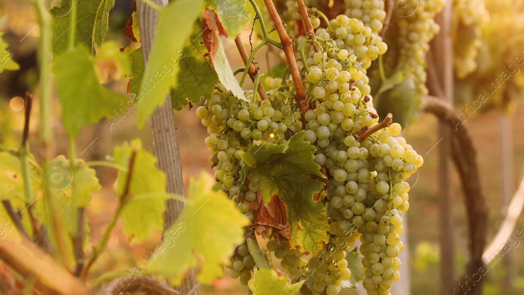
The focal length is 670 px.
1. How far is the weathered wooden stake located at [147, 26] from me, looking through this camera? Round it. Reply in plain English.
Looking through the camera, the weathered wooden stake located at [147, 26] is about 69 cm away.
2. camera to the bunch of green grapes located at [242, 134] distance pls
Round it. Reply in plain English.
The camera is separated from the bunch of green grapes located at [242, 134] by 76 cm.
3. How wide does the hand have to open to take the bunch of green grapes located at [242, 134]? Round it. Reply in plain English.
The width across the bunch of green grapes located at [242, 134] works out to 10 cm.
4. Depth of the grape stem located at [40, 22] from the viewer? Round it. Reply in plain English.
From the viewpoint of this photo, the grape stem located at [40, 22] is 51 cm away.
